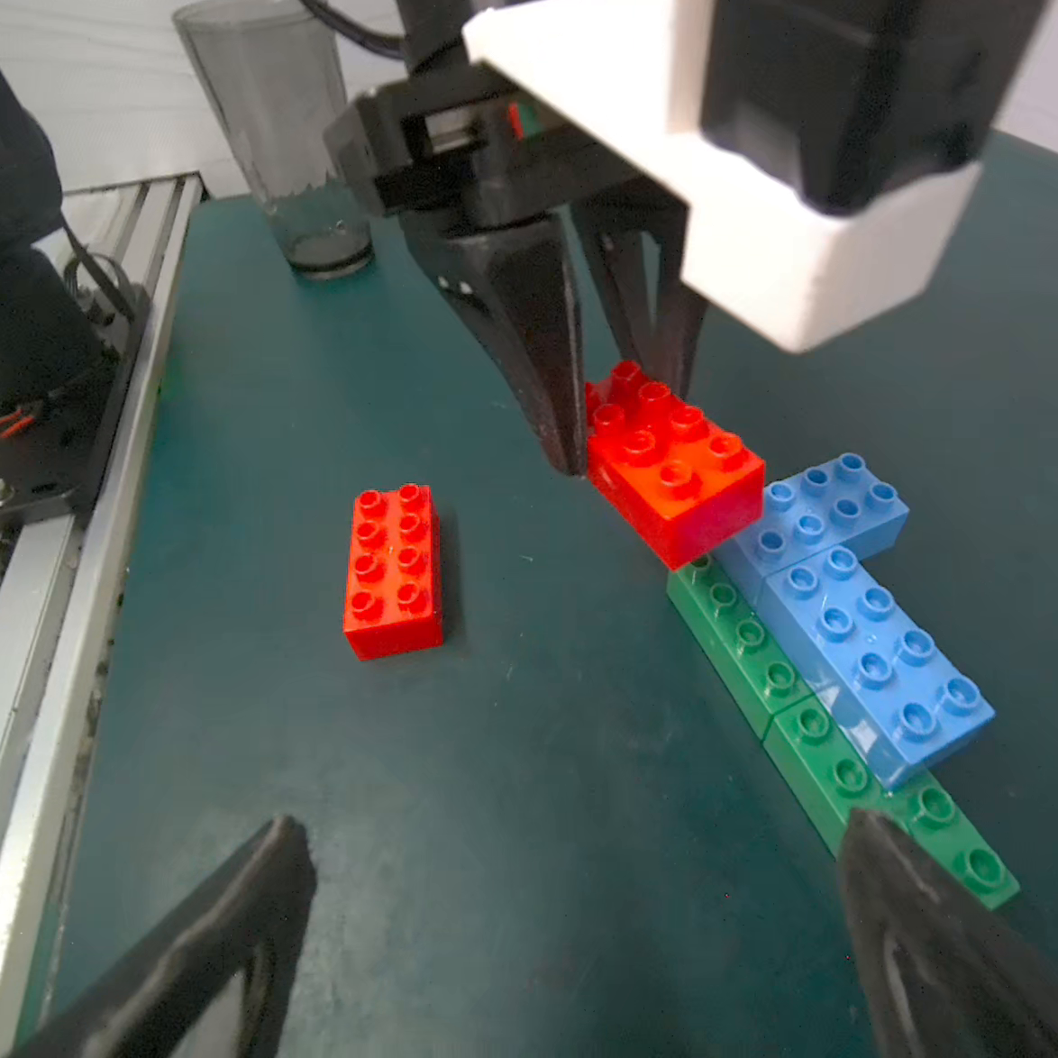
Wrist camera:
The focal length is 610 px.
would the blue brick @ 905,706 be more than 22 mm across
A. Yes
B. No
A. Yes
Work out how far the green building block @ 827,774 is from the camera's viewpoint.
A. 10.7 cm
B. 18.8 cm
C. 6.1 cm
B. 18.8 cm
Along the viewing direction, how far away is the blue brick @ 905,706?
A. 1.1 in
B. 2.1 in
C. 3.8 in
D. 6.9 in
D. 6.9 in
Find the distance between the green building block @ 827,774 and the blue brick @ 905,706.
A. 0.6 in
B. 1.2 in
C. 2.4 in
B. 1.2 in
